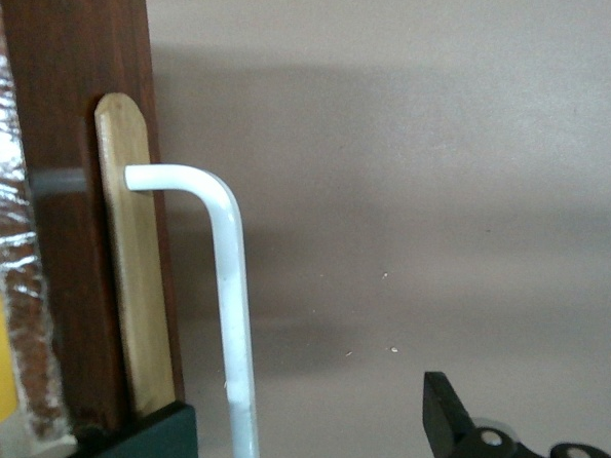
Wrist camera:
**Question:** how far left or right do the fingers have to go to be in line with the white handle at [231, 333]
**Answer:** 0.022 metres left

